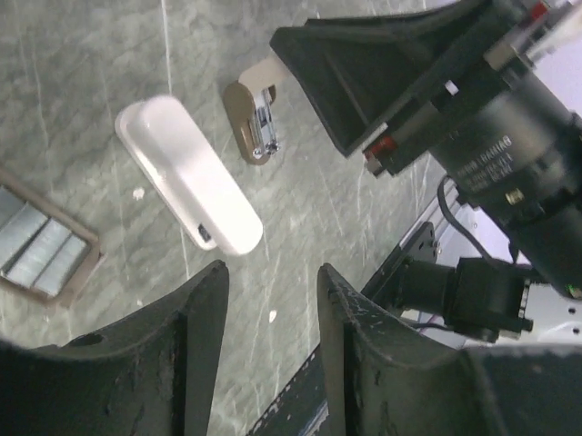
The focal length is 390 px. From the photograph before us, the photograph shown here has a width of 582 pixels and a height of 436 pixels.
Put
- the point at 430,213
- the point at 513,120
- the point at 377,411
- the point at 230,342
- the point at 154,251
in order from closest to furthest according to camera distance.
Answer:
the point at 377,411
the point at 513,120
the point at 154,251
the point at 230,342
the point at 430,213

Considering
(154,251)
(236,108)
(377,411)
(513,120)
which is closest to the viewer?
(377,411)

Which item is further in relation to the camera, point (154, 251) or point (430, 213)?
point (430, 213)

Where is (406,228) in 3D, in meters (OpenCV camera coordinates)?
(0.152, 0.014, 0.515)

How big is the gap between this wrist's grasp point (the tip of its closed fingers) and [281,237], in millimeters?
187

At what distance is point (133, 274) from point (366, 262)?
27.6cm

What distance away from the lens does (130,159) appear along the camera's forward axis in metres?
0.231

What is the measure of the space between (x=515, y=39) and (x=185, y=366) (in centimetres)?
15.1

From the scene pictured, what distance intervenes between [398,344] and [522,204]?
0.136m

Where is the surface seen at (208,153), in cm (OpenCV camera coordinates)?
(-4.6, -3.6, 22.1)

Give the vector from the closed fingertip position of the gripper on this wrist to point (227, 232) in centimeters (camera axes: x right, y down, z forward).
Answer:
(-3.0, -1.0, 8.3)

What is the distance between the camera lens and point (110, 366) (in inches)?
1.95

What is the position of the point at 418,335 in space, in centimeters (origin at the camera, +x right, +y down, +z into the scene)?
(2.7, 2.4, 8.1)

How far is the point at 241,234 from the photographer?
238mm

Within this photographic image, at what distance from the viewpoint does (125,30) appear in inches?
8.71

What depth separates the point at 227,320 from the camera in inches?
11.81

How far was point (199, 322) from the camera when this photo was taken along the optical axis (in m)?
0.097

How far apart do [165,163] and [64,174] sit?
0.053 metres

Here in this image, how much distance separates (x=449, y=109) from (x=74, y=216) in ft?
0.640

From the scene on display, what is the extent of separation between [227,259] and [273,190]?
70 mm

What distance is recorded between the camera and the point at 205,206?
0.223 meters

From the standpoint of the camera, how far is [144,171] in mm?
233

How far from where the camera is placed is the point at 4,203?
18.1 centimetres

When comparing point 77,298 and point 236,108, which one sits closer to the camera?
point 77,298

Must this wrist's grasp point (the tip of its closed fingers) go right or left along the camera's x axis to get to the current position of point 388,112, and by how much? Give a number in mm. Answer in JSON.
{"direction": "right", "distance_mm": 54}

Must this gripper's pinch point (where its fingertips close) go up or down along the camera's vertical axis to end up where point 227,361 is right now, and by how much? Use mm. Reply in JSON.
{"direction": "down", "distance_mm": 94}

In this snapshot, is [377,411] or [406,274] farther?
[406,274]
